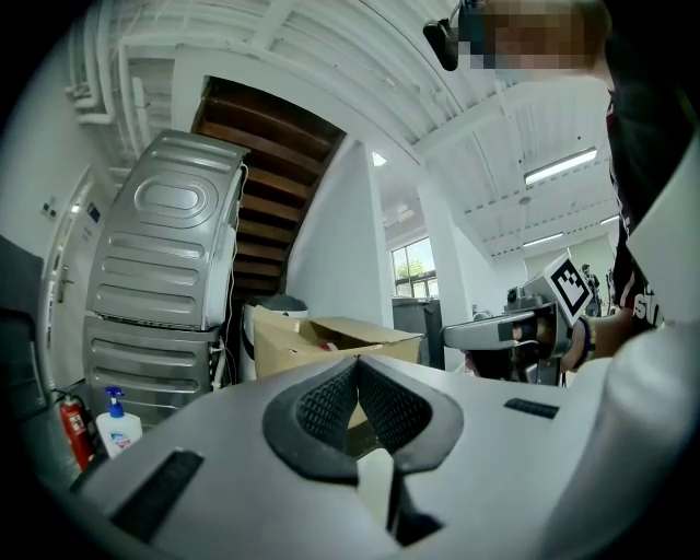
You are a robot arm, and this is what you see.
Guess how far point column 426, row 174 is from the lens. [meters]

1.534 m.

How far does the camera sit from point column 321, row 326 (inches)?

35.4 in.

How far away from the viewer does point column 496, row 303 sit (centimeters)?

404.7 cm.

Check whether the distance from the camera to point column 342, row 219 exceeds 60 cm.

Yep.

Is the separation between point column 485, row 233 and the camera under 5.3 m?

Yep.

